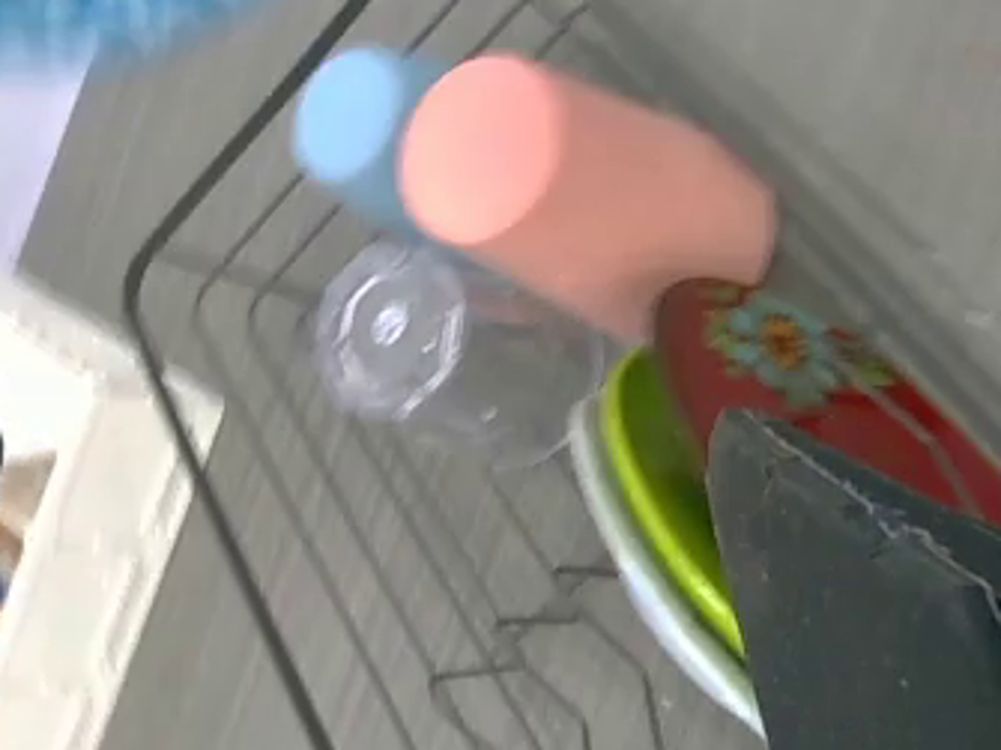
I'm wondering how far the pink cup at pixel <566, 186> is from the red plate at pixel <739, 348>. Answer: 8.2 centimetres or so.
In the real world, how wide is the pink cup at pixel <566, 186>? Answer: Somewhere near 6.8 centimetres.
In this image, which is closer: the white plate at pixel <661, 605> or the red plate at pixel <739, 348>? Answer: The white plate is closer.
